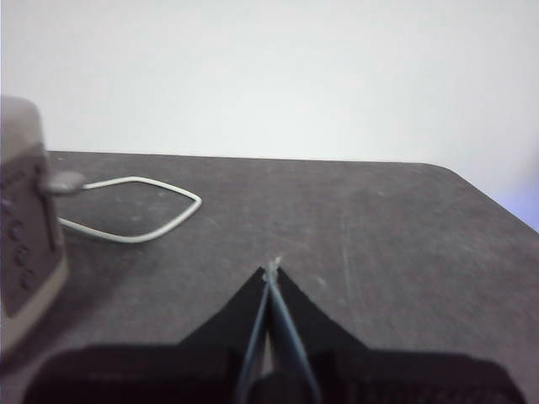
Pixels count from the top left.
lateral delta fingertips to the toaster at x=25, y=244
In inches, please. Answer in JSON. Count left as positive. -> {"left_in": 7.2}
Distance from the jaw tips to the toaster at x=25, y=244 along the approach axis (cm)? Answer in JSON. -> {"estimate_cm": 13.3}
